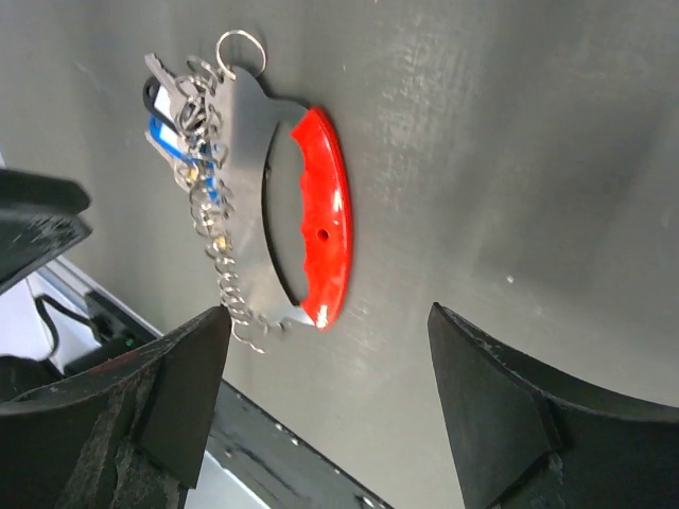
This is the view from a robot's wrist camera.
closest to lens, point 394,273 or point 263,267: Point 394,273.
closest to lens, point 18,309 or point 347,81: Point 347,81.
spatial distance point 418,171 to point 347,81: 4.8 centimetres.
